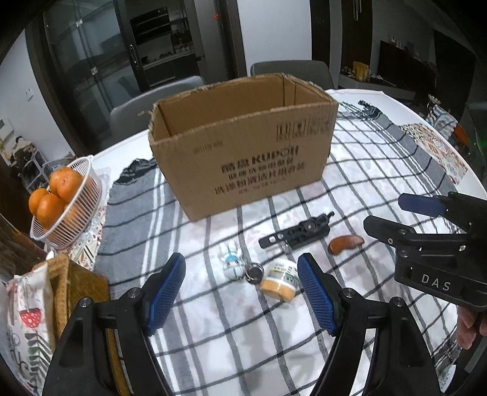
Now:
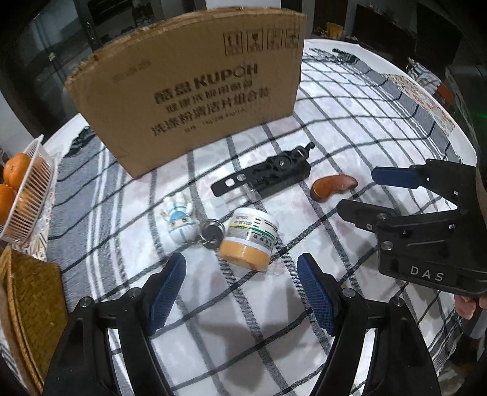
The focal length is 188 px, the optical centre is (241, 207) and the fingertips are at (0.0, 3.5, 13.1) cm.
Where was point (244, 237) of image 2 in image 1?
[280, 278]
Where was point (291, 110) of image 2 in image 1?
[320, 176]
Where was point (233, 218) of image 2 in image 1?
[272, 264]
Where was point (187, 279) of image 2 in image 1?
[231, 303]
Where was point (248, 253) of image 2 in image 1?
[281, 289]
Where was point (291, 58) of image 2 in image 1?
[324, 139]
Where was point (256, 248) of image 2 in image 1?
[287, 286]
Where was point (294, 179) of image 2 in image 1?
[317, 237]
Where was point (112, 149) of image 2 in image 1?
[179, 199]
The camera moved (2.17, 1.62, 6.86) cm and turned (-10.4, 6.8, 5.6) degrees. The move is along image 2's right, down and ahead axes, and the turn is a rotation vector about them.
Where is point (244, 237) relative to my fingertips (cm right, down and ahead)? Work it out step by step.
Same point in image 1: (280, 278)
Lens distortion: too large to triangulate
Estimated depth: about 12.9 cm
Right of the camera = (x - centre x) * depth / focal length = (244 - 241) * 12.9 / 188 = 0.2 cm
Down from the camera = (y - centre y) * depth / focal length = (237 - 207) * 12.9 / 188 = 2.1 cm
Offset = (right, down, depth) - fingertips = (0.2, 2.1, 12.9) - (0.0, 3.5, 13.1) = (0.2, -1.4, -0.2) cm
Is that point where the fingertips would close? maybe
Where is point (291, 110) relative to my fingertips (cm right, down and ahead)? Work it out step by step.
Same point in image 1: (320, 176)
Lens distortion: too large to triangulate
Estimated depth: about 22.3 cm
Right of the camera: about 6.8 cm
Down from the camera: about -13.1 cm
Offset = (right, down, depth) - fingertips = (6.8, -13.1, 22.3) - (0.0, 3.5, 13.1) = (6.8, -16.6, 9.2) cm
Is that point where the fingertips would close? no
